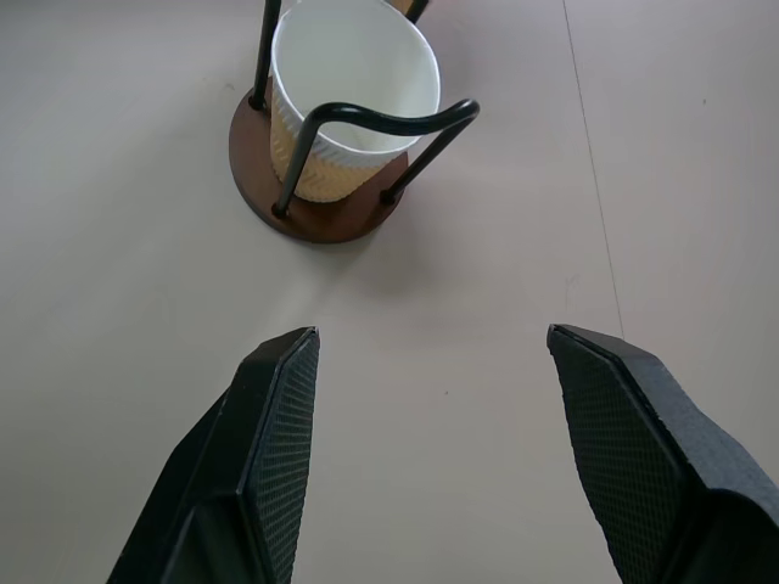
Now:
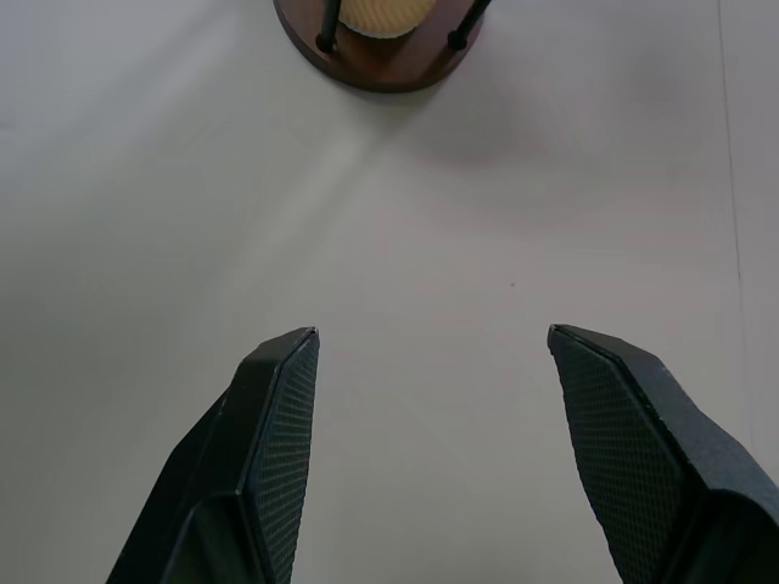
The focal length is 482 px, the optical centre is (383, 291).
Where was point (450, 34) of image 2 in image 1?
[382, 193]
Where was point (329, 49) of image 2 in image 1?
[282, 214]
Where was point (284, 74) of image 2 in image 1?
[245, 236]
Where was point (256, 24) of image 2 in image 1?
[219, 196]
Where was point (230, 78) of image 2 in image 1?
[200, 244]
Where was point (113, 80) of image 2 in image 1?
[99, 256]
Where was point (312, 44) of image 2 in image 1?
[268, 212]
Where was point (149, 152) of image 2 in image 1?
[132, 315]
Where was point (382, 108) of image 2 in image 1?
[329, 257]
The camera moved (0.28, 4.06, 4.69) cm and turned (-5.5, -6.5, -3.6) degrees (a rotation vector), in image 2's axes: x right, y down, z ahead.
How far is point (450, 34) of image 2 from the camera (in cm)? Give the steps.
Same point in image 1: (382, 193)
Lens distortion: small
Without the rotation = (382, 193) rotated by (5.5, 6.5, 3.6) degrees = (445, 145)
Parallax in y = 145 - 34 = 111 px
Pixels from centre = 145 - 291 = -146 px
Depth = (focal length × move down - pixels from centre × move ahead) / parallax = (482 × 4.06 - (-146) × 4.69) / 111 = (1956.92 - (-684.74)) / 111 = 2641.66 / 111 = 23.8 cm
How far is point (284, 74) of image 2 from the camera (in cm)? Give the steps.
Same point in image 1: (245, 236)
Lens distortion: small
Without the rotation = (245, 236) rotated by (5.5, 6.5, 3.6) degrees = (306, 184)
Parallax in y = 184 - 74 = 110 px
Pixels from centre = 184 - 291 = -107 px
Depth = (focal length × move down - pixels from centre × move ahead) / parallax = (482 × 4.06 - (-107) × 4.69) / 110 = (1956.92 - (-501.83)) / 110 = 2458.75 / 110 = 22.4 cm
